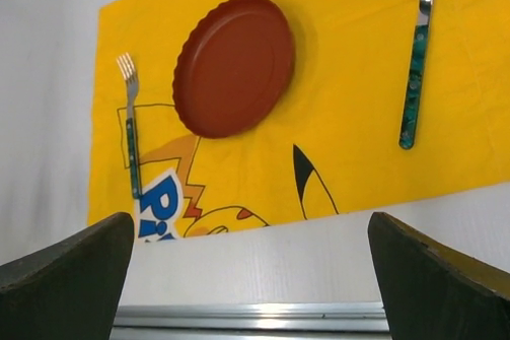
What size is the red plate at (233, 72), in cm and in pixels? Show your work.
Actual size ≈ 17.4 cm
Opposite edges: (190, 130), (276, 5)
Size in the image = sqrt((276 - 190)^2 + (130 - 5)^2) = 152 px
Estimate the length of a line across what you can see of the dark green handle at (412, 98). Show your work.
Actual size ≈ 11.6 cm
Opposite edges: (405, 148), (423, 24)
Size in the image = sqrt((423 - 405)^2 + (148 - 24)^2) = 125 px
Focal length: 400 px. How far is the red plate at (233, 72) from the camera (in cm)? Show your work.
Depth = focal length * actual size / size in the image = 400 * 17.4 / 152 = 45.8 cm
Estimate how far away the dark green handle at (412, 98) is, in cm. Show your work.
Depth = focal length * actual size / size in the image = 400 * 11.6 / 125 = 37.1 cm
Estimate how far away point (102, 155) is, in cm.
57.5
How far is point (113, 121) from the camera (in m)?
0.58
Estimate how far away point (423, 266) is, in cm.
10.2
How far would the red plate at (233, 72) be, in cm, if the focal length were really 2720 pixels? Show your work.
Depth = focal length * actual size / size in the image = 2720 * 17.4 / 152 = 311.4 cm
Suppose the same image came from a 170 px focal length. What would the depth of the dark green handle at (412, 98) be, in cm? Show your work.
Depth = focal length * actual size / size in the image = 170 * 11.6 / 125 = 15.8 cm
